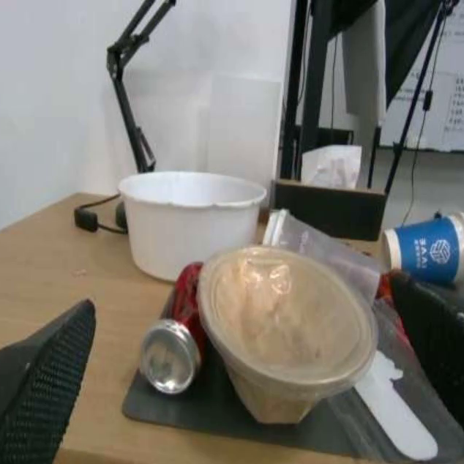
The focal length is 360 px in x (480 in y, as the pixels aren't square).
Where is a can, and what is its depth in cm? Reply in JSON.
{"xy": [174, 342], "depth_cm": 28.2}
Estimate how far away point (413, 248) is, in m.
0.534
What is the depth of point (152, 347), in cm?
28.7
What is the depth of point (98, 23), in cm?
79.2
